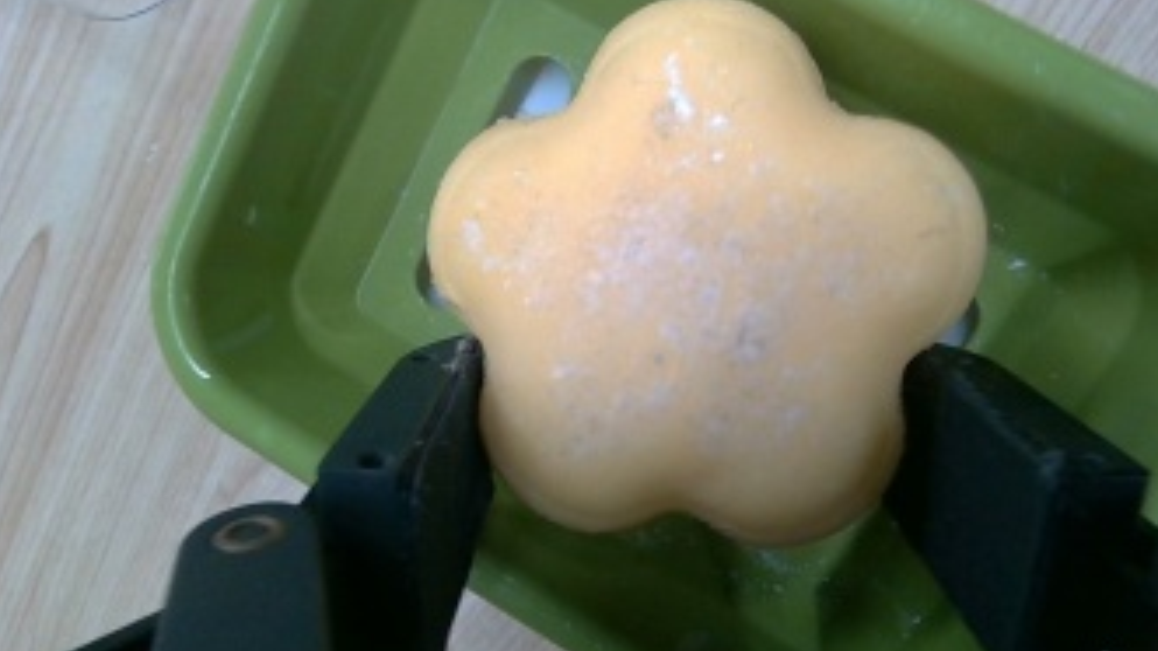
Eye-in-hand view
Input: Looking at the picture, what's the actual width of the orange flower-shaped soap (inches)?
Output: 2.1 inches.
Input: I'd like the distance from the camera to the green dish. In inches, please.
Output: 3.8 inches.
